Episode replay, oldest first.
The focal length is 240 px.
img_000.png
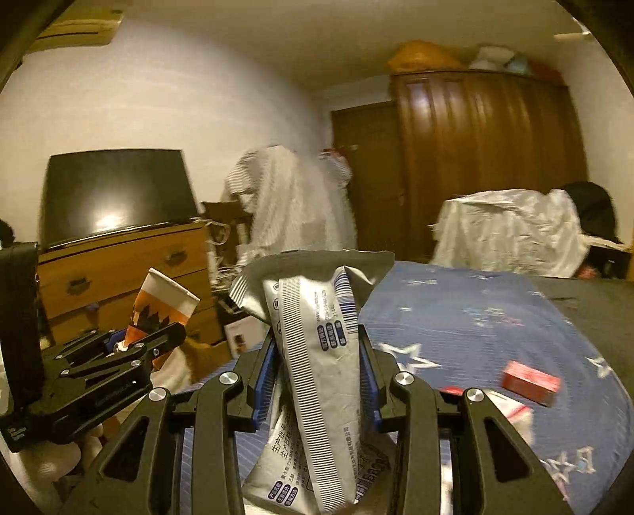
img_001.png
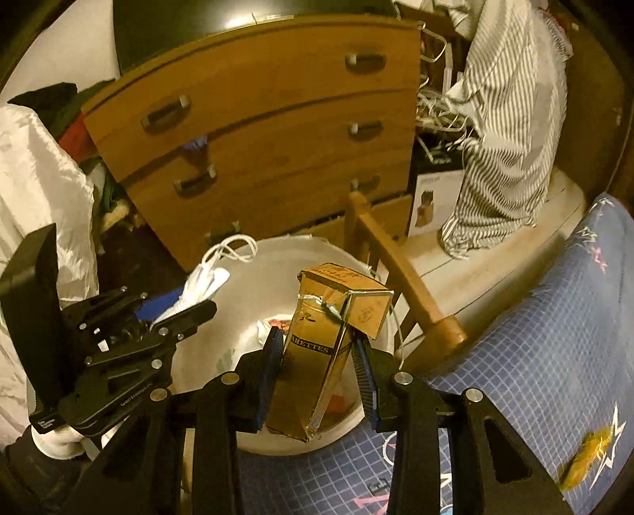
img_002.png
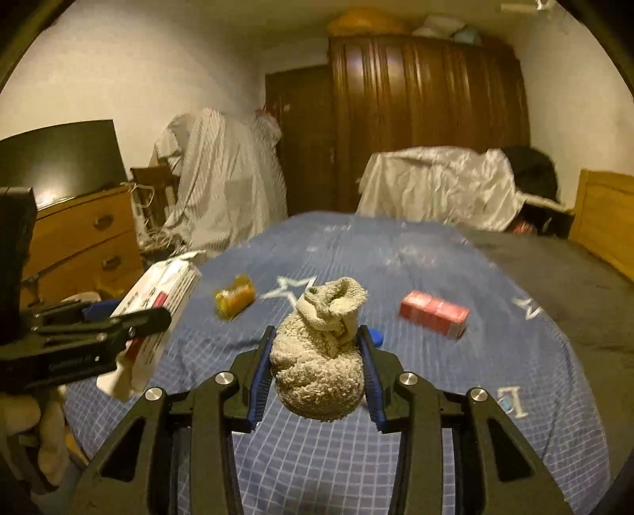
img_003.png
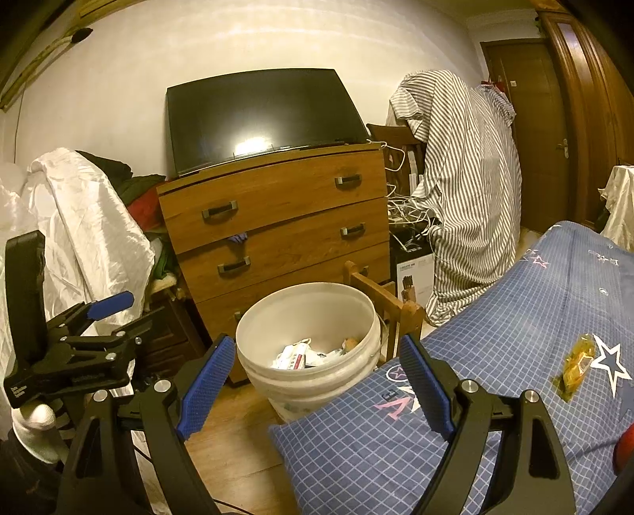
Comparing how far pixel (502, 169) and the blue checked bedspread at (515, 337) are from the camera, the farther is pixel (502, 169).
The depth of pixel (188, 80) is 70.1 centimetres.
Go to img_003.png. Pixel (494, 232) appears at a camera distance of 110.1 centimetres.
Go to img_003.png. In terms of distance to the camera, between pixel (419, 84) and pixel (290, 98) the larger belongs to pixel (419, 84).
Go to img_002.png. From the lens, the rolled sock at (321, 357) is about 9.4 centimetres away.
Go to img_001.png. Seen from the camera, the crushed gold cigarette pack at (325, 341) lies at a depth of 9.8 centimetres.
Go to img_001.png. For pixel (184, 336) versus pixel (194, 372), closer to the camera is pixel (184, 336).
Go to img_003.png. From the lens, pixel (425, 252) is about 98.7 centimetres away.
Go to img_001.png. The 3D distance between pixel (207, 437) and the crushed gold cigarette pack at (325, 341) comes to 6.0 centimetres.
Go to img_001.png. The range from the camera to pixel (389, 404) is 7.0 centimetres.
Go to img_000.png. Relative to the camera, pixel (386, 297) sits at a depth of 80.8 centimetres.
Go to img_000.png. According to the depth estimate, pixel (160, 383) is 36.2 centimetres from the camera.
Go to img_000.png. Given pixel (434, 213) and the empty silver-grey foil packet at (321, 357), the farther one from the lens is pixel (434, 213).
